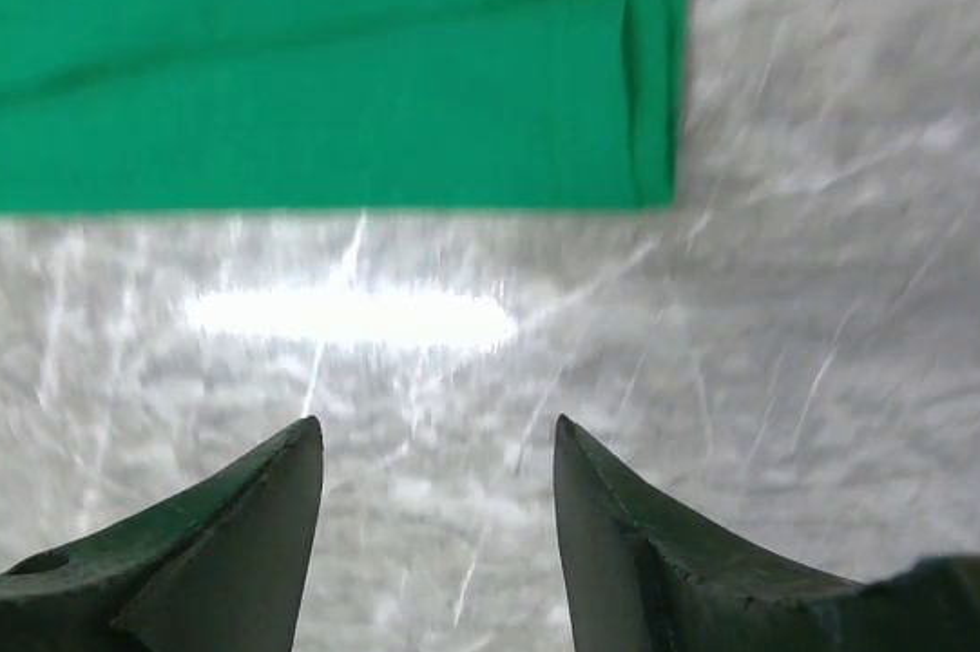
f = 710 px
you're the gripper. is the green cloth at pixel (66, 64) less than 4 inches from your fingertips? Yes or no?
no
